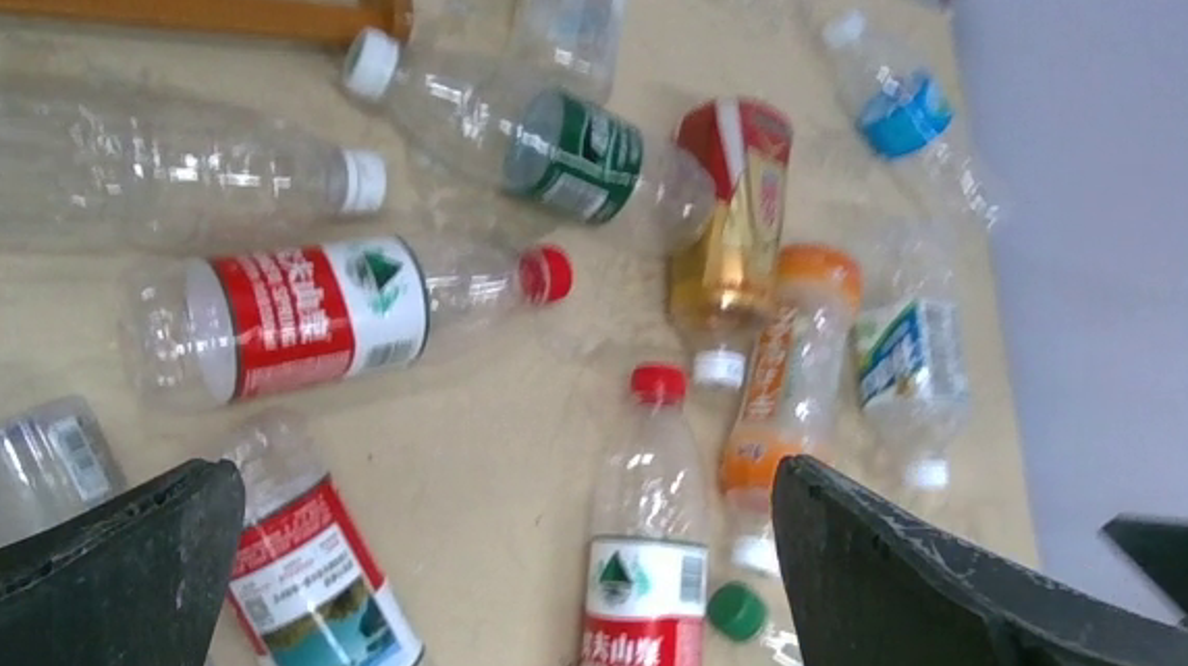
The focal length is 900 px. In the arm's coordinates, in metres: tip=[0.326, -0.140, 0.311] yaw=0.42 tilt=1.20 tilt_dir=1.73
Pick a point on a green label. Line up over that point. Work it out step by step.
Green label: pixel (588, 179)
Going straight down, the gripper lands at: (145, 542)
Gap right in the image ≈ 0.193 m
Gap up in the image ≈ 0.197 m
Image right, in the arm's axes = (cos(yaw), sin(yaw)) = (cos(0.42), sin(0.42)) = (0.913, 0.408)
Image up, in the arm's axes = (-sin(yaw), cos(yaw)) = (-0.408, 0.913)
Move = gap right × image right + gap up × image up = 0.193 × (0.913, 0.408) + 0.197 × (-0.408, 0.913) = (0.096, 0.259) m
Goal = tip + move = (0.326, -0.140) + (0.096, 0.259) = (0.422, 0.119) m
Length of the move = √(0.096² + 0.259²) = 0.276 m
Lined up to begin with (within 0.02 m)? 0.276 ≥ 0.02, so no
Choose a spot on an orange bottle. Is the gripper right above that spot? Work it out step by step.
Orange bottle: pixel (790, 391)
Going straight down, the gripper lands at: (145, 542)
Gap right in the image ≈ 0.349 m
Gap up in the image ≈ 0.098 m
Image right, in the arm's axes = (cos(yaw), sin(yaw)) = (cos(0.42), sin(0.42)) = (0.913, 0.408)
Image up, in the arm's axes = (-sin(yaw), cos(yaw)) = (-0.408, 0.913)
Move = gap right × image right + gap up × image up = 0.349 × (0.913, 0.408) + 0.098 × (-0.408, 0.913) = (0.279, 0.232) m
Goal = tip + move = (0.326, -0.140) + (0.279, 0.232) = (0.605, 0.092) m
Length of the move = √(0.279² + 0.232²) = 0.363 m
Lined up (within 0.02 m)? 0.363 ≥ 0.02, so no
